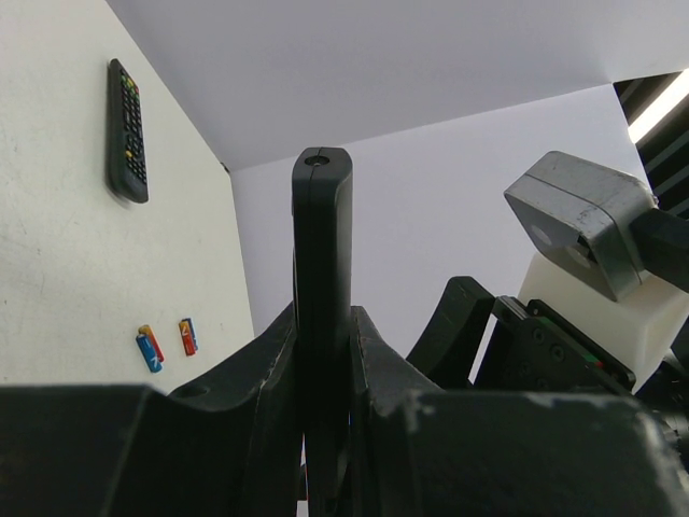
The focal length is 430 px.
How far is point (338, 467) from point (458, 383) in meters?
0.080

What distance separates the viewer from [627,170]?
0.911 meters

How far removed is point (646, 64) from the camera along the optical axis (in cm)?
93.7

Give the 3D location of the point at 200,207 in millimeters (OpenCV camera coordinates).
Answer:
(-239, -94, 714)

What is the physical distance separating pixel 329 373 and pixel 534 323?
0.290 feet

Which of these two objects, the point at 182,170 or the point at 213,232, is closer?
the point at 182,170

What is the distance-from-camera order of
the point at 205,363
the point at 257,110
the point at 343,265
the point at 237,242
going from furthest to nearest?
the point at 237,242
the point at 257,110
the point at 205,363
the point at 343,265

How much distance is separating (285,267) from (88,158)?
53.8 cm

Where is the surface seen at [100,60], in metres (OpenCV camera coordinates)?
(-0.278, -0.233, 0.482)

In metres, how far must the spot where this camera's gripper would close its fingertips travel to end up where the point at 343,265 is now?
0.057

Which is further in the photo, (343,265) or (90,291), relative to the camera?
(90,291)

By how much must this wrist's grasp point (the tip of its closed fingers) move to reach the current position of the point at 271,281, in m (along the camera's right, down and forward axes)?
(-0.147, 0.023, 0.768)

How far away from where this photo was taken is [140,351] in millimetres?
423

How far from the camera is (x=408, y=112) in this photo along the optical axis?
935 mm

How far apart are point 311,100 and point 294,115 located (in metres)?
0.053

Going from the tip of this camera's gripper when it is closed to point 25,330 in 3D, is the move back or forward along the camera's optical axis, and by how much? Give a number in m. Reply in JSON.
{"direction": "forward", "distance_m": 0.137}

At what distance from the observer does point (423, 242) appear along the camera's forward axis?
906mm

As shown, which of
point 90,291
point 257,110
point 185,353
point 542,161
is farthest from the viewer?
point 257,110

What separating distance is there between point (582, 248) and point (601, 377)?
4.0cm

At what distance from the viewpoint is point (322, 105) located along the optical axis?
862 millimetres

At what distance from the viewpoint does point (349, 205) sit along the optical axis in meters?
0.092

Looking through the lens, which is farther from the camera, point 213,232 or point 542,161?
point 213,232

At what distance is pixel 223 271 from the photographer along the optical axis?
2.472 feet

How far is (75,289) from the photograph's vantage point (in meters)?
0.348

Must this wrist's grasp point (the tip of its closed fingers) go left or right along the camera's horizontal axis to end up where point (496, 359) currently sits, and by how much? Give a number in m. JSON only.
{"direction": "right", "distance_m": 0.071}

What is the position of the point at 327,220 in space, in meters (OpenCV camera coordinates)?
(-0.003, -0.009, 0.086)

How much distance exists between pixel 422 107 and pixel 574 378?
0.880 meters
